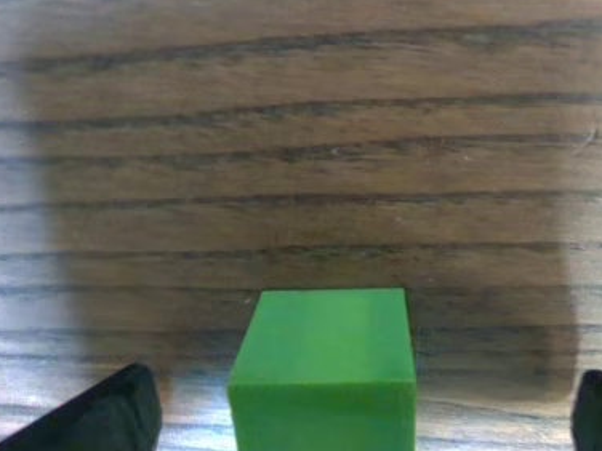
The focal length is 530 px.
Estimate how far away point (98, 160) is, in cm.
8.9
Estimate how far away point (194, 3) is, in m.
0.080
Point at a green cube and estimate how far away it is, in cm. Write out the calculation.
Location: (321, 389)
Endpoints: (231, 403), (415, 401)
Apparent size = √((415 - 231)² + (403 - 401)²) = 184 px
Actual size ≈ 2.5 cm
Depth = focal length × actual size / apparent size = 530 × 2.5 / 184 = 7.2 cm
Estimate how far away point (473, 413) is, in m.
0.108
